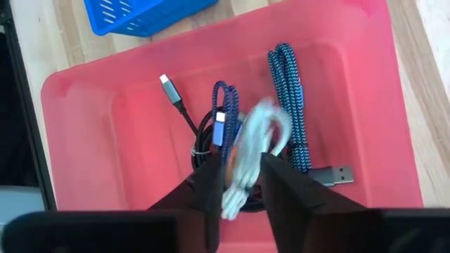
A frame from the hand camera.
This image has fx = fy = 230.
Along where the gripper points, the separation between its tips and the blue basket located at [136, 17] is 10.2 centimetres.
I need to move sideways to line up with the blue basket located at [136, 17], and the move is 8.0 centimetres left.
